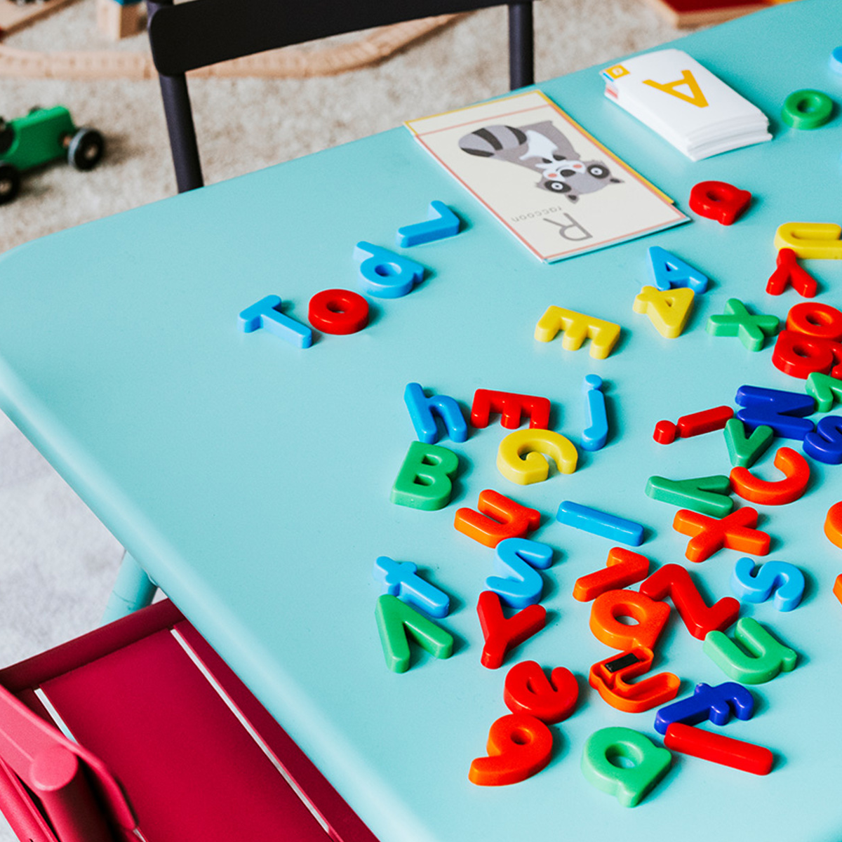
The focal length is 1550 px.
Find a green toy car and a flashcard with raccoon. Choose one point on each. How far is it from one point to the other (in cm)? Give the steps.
Green toy car: pixel (18, 150), depth ≈ 133.7 cm
Flashcard with raccoon: pixel (544, 176), depth ≈ 70.9 cm
Offset across the image ≈ 39.3 cm
Depth offset = 133.7 - 70.9 = 62.8 cm
Distance = √(offset across the image² + depth offset²) = √(39.3² + 62.8²) = 74.1 cm
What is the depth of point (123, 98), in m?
1.466
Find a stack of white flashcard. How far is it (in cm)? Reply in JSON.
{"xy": [685, 104], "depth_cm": 73.7}
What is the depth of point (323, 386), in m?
0.614
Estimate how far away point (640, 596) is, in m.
0.535
